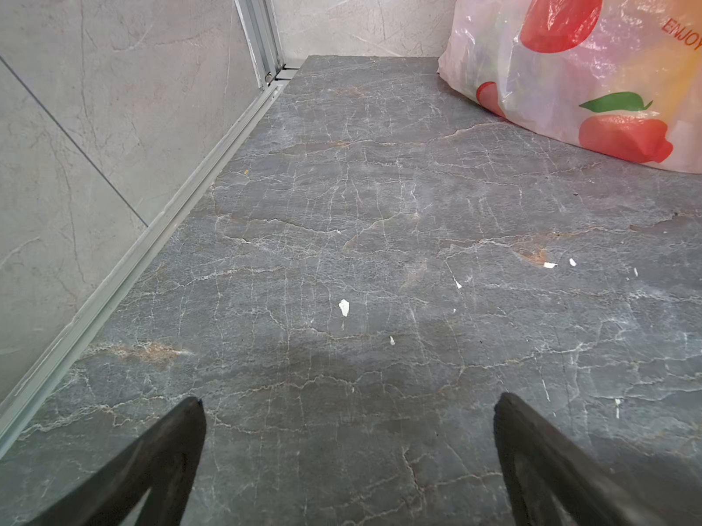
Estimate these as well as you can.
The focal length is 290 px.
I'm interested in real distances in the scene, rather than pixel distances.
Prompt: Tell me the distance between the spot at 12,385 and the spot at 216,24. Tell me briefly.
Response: Close to 0.38 meters.

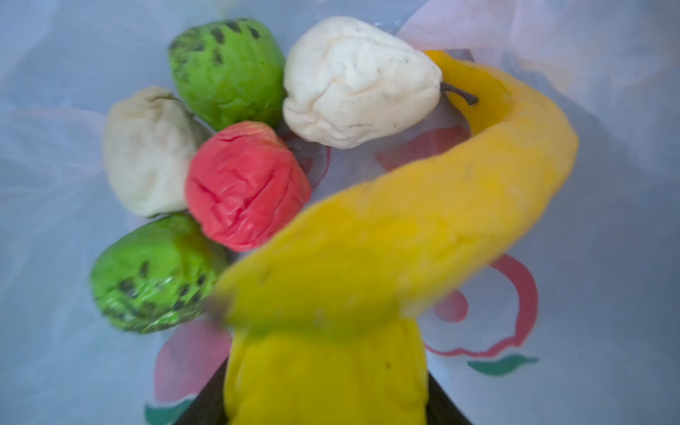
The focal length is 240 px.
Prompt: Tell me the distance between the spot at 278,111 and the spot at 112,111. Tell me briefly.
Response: Close to 0.10 meters.

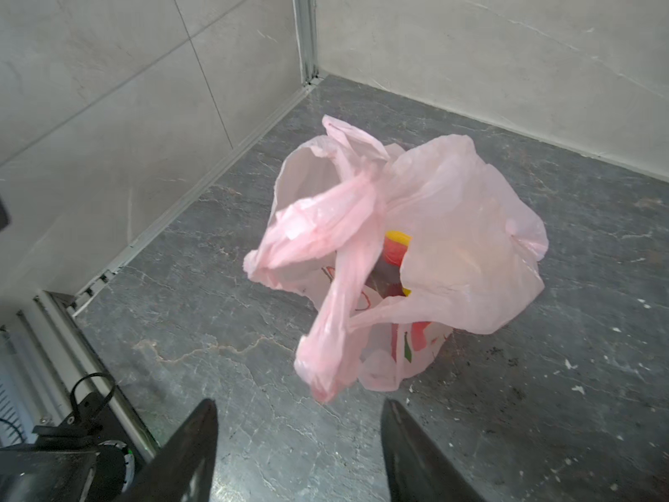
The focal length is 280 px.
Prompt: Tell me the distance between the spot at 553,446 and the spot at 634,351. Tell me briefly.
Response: Close to 0.15 meters.

